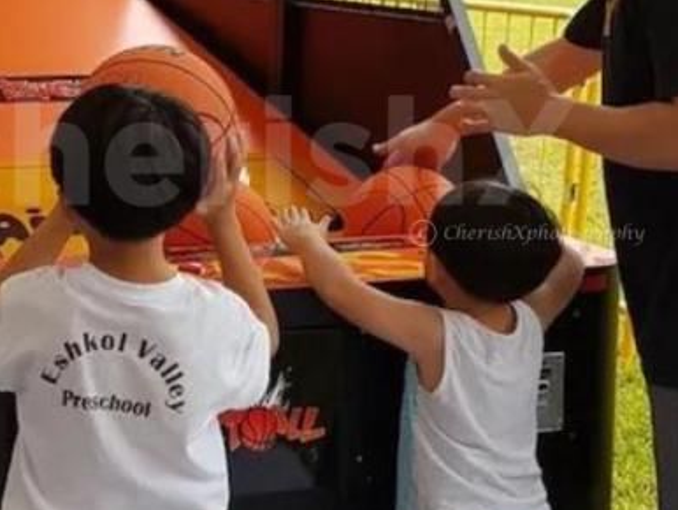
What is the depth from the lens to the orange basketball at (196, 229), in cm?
237.3
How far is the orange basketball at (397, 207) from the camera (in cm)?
254.3
